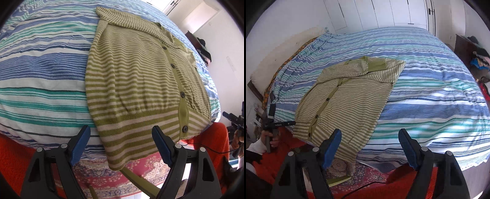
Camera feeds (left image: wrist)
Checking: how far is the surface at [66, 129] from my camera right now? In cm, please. 11
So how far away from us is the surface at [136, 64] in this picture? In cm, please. 17
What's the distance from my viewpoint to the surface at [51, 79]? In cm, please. 11
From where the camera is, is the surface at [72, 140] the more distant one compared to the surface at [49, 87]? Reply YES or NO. NO
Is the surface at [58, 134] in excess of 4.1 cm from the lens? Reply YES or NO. YES
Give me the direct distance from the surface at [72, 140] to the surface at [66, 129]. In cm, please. 4
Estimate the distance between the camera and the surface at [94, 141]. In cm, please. 12
